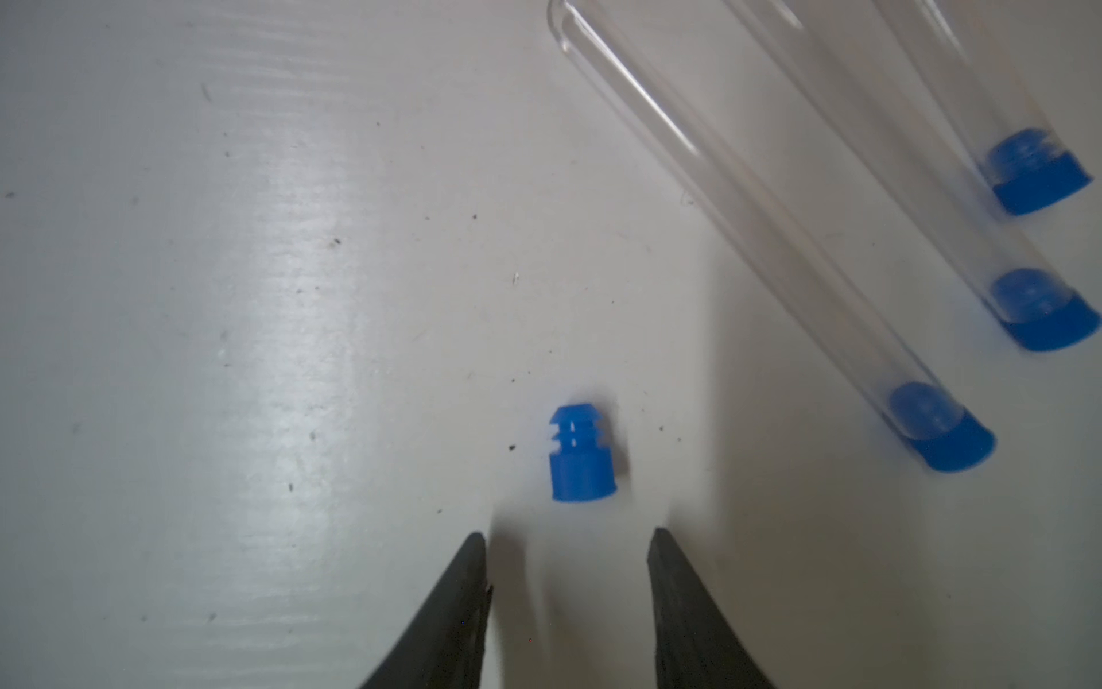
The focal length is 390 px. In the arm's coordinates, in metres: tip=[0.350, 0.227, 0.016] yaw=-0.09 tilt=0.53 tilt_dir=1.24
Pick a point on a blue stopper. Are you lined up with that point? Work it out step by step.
Blue stopper: at (583, 479)
Spot straight below the gripper: (556, 538)
Error right in the picture ≈ 0.005 m
Error up in the picture ≈ 0.018 m
Picture right, in the arm's axes = (cos(yaw), sin(yaw)) = (cos(-0.09), sin(-0.09)) = (0.996, -0.090)
Picture up, in the arm's axes = (-sin(yaw), cos(yaw)) = (0.090, 0.996)
Move = error right × picture right + error up × picture up = 0.005 × (0.996, -0.090) + 0.018 × (0.090, 0.996) = (0.007, 0.017) m
Target = tip + move = (0.350, 0.227) + (0.007, 0.017) = (0.357, 0.244) m
Distance to move = √(0.007² + 0.017²) = 0.018 m
Lined up (within 0.02 m)? 0.018 < 0.02, so yes
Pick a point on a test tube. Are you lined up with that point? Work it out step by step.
Test tube: at (824, 302)
Spot straight below the gripper: (556, 538)
Error right in the picture ≈ 0.081 m
Error up in the picture ≈ 0.063 m
Picture right, in the arm's axes = (cos(yaw), sin(yaw)) = (cos(-0.09), sin(-0.09)) = (0.996, -0.090)
Picture up, in the arm's axes = (-sin(yaw), cos(yaw)) = (0.090, 0.996)
Move = error right × picture right + error up × picture up = 0.081 × (0.996, -0.090) + 0.063 × (0.090, 0.996) = (0.086, 0.055) m
Target = tip + move = (0.350, 0.227) + (0.086, 0.055) = (0.436, 0.282) m
Distance to move = √(0.086² + 0.055²) = 0.102 m
Lined up (within 0.02 m)? 0.102 ≥ 0.02, so no
